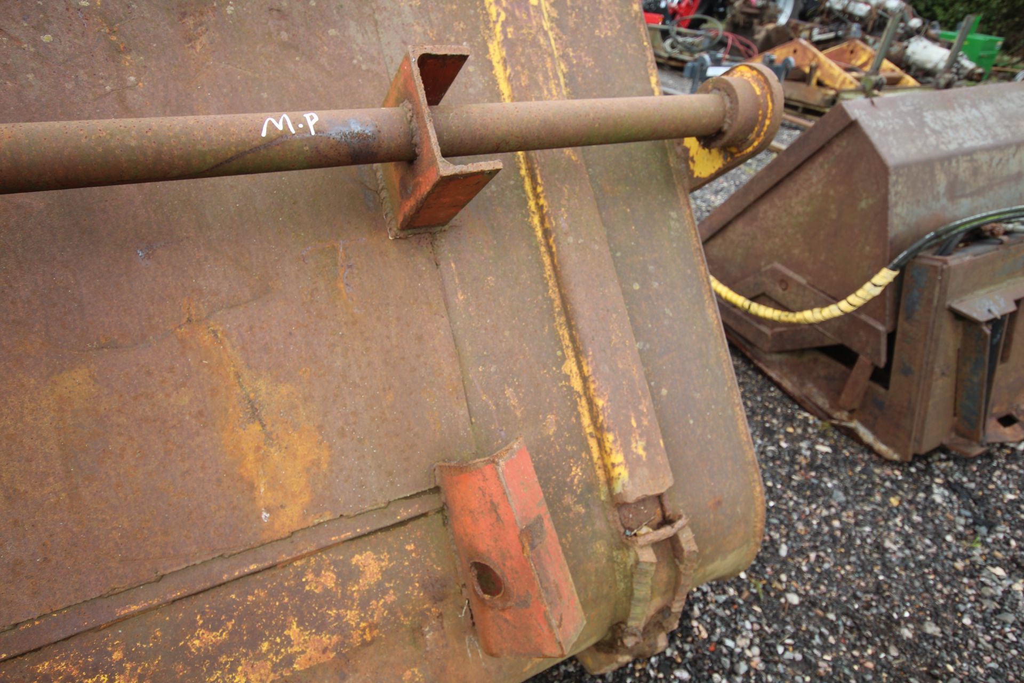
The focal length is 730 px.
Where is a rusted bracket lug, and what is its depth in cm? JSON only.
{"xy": [510, 556], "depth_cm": 80.0}
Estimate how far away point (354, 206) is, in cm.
87.6
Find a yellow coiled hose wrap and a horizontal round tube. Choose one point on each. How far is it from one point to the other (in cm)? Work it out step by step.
Yellow coiled hose wrap: at (809, 312), depth ≈ 162.1 cm
Horizontal round tube: at (573, 123), depth ≈ 87.4 cm
Difference across the image ≈ 61.7 cm
Depth difference = 162.1 − 87.4 = 74.7 cm
Total distance = √(difference across the image² + depth difference²) = √(61.7² + 74.7²) = 96.9 cm
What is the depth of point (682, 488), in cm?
100.7
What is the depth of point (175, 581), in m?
0.783
